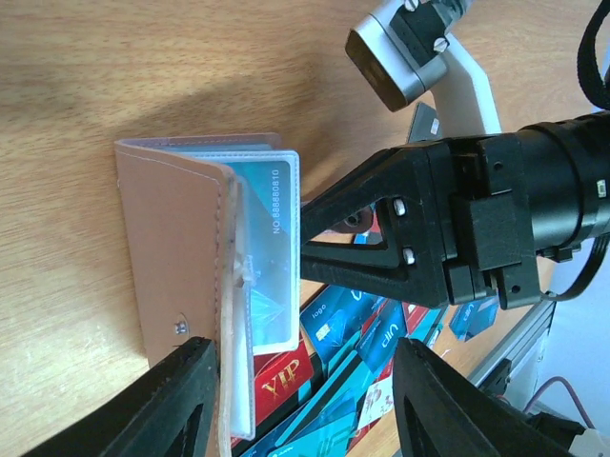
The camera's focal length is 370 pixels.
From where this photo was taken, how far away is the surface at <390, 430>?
37.9 cm
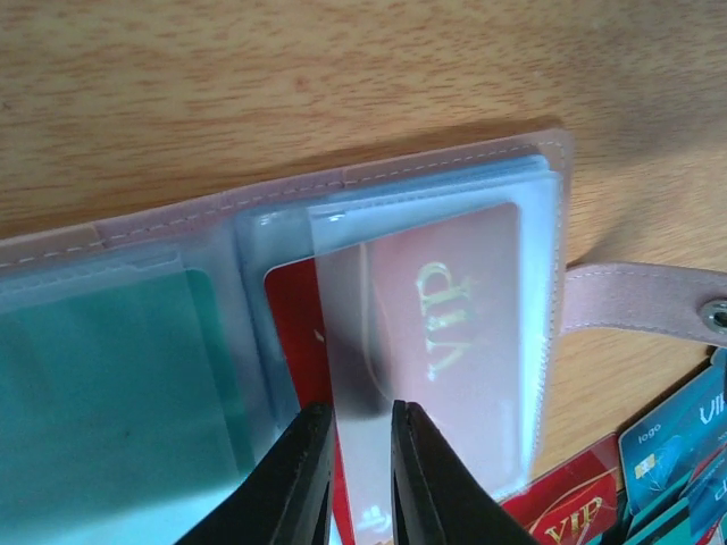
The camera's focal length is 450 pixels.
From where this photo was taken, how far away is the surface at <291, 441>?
7.4 cm
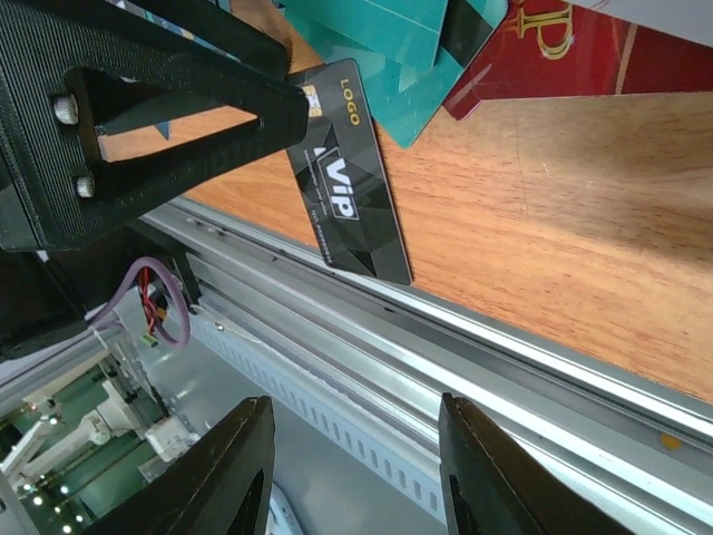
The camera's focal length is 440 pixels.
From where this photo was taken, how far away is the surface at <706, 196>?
9.4 cm
